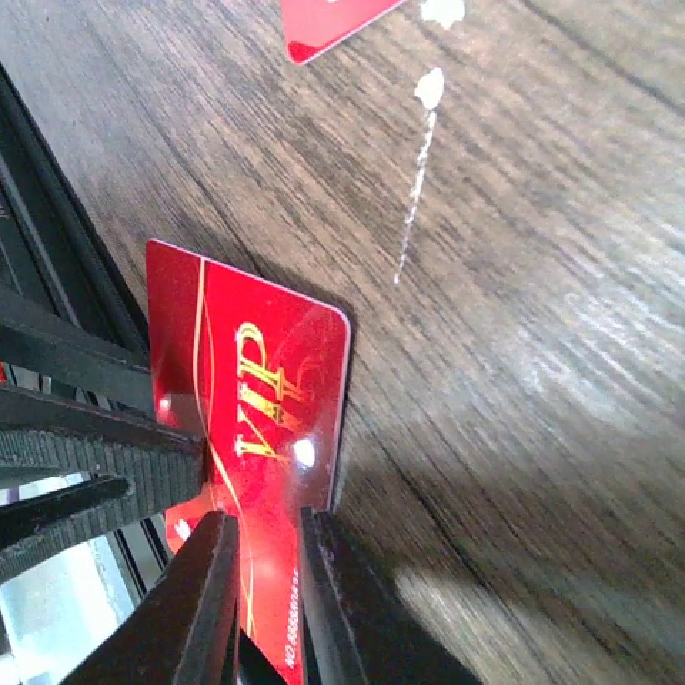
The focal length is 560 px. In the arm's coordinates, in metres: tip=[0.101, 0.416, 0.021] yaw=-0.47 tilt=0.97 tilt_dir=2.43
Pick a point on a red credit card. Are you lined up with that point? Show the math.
Red credit card: at (249, 353)
Going straight down, the gripper lands at: (296, 532)
Error right in the picture ≈ -0.011 m
Error up in the picture ≈ 0.030 m
Picture right, in the arm's axes = (cos(yaw), sin(yaw)) = (cos(-0.47), sin(-0.47)) = (0.892, -0.453)
Picture up, in the arm's axes = (-sin(yaw), cos(yaw)) = (0.453, 0.892)
Move = error right × picture right + error up × picture up = -0.011 × (0.892, -0.453) + 0.030 × (0.453, 0.892) = (0.004, 0.032) m
Goal = tip + move = (0.101, 0.416) + (0.004, 0.032) = (0.105, 0.448) m
Length of the move = √(0.004² + 0.032²) = 0.032 m
Lined up (within 0.02 m)? 0.032 ≥ 0.02, so no
